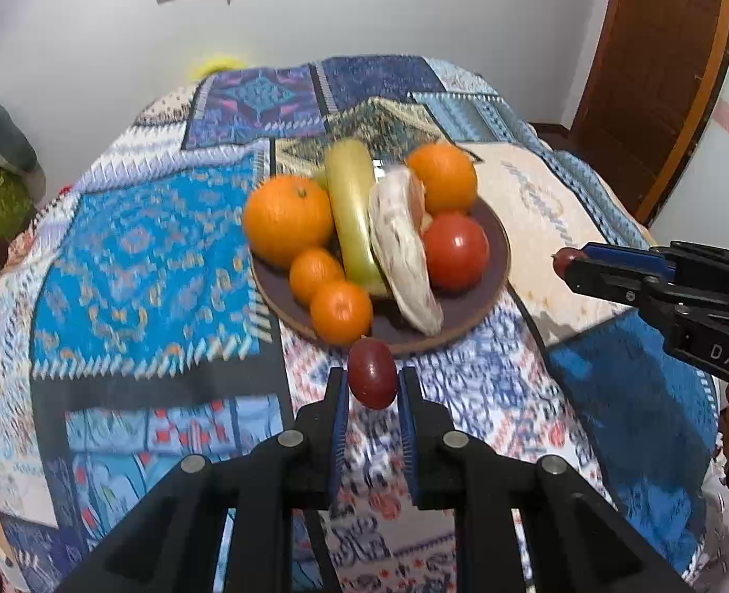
1. Tell me the distance from the camera to the spot at pixel (582, 145).
about 158.8 centimeters
2. Is the spot at pixel (357, 47) nearer the camera than the spot at pixel (520, 275) is? Reply YES or NO.
NO
3. What depth does the camera see the spot at pixel (104, 209) at?
about 26.5 centimeters
4. I'd like the distance from the camera to the spot at pixel (369, 172).
about 20.5 centimeters
5. What distance is there between the spot at pixel (575, 90) and the spot at pixel (582, 145)?
about 39.4 centimeters
6. Answer this for the image: the spot at pixel (618, 326) closer to the camera than the spot at pixel (575, 90)? Reply YES or NO.
YES
7. If you stretched a string from the spot at pixel (520, 275) straight to the spot at pixel (618, 326), how long would it be?
about 10.3 centimeters
8. Based on this photo, what's the distance between the spot at pixel (104, 209) and the spot at pixel (369, 172)?
about 30.2 centimeters
